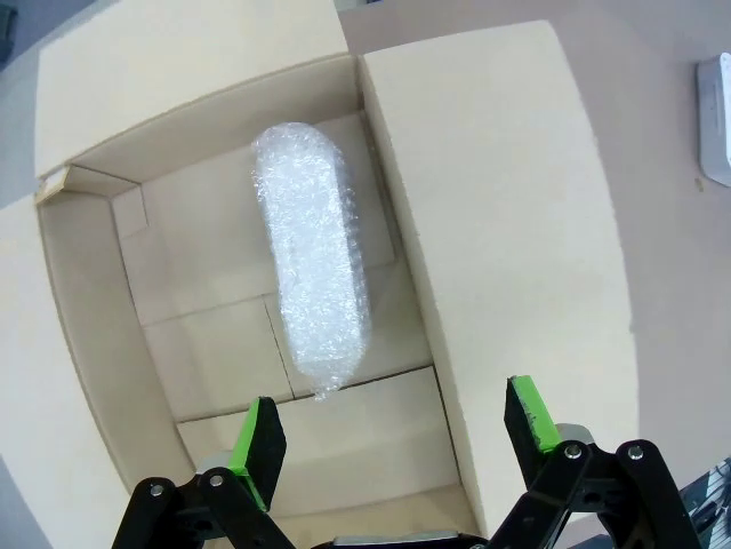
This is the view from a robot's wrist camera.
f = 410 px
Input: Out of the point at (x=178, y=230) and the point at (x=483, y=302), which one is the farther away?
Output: point at (x=178, y=230)
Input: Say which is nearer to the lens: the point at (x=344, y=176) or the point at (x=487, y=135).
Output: point at (x=487, y=135)
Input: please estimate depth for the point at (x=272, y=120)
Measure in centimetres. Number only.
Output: 28.6
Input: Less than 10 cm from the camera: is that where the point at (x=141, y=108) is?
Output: no
